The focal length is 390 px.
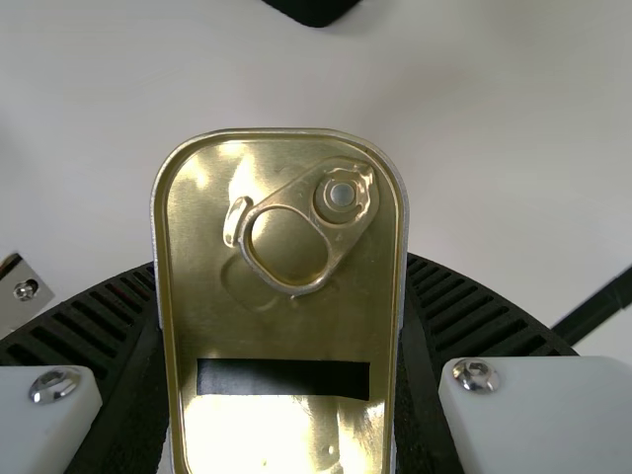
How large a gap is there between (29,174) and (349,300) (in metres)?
0.244

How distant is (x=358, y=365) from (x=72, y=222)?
224mm

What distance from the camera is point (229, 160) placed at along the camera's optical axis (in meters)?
0.081

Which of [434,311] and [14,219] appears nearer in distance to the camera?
[434,311]

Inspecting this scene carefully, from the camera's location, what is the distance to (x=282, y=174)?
0.081 m

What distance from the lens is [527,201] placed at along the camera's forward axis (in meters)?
0.229

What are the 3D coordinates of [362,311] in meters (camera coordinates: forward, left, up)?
(0.085, -0.010, -0.016)

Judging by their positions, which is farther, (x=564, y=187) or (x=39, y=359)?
(x=564, y=187)

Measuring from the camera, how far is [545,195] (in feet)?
0.749

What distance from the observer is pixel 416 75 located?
0.225m

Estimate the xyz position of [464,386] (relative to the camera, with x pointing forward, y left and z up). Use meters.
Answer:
(0.062, -0.024, -0.024)

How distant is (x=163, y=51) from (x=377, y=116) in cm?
13.2

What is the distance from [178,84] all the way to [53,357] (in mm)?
197

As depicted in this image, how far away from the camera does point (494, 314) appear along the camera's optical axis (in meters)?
0.084

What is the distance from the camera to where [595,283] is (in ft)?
0.762

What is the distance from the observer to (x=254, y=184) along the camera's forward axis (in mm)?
82

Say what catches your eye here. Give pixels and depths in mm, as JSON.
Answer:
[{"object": "tin", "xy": [281, 326], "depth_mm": 86}]
